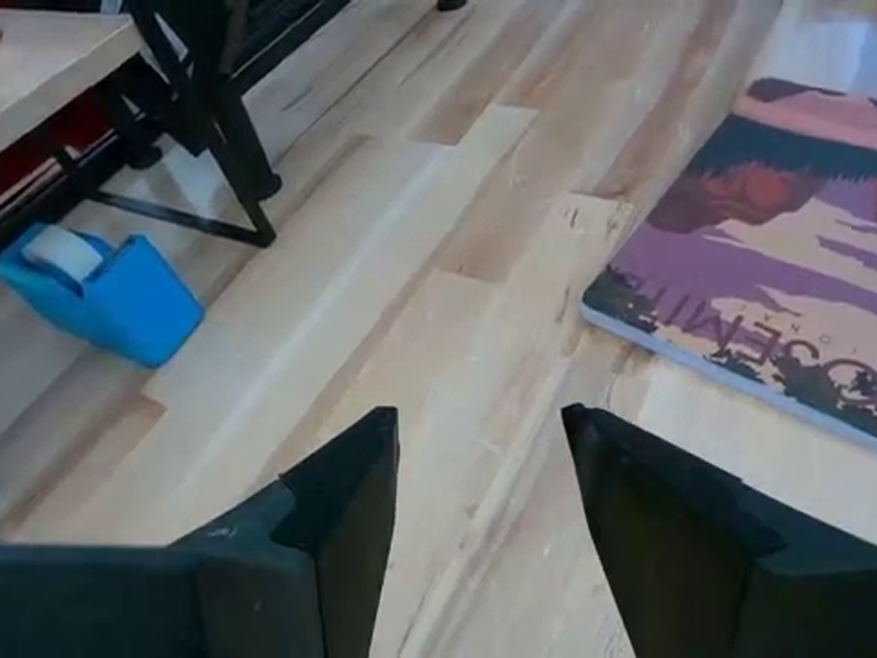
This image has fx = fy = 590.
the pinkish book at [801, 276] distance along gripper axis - 7.0 inches
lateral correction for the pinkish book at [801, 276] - right
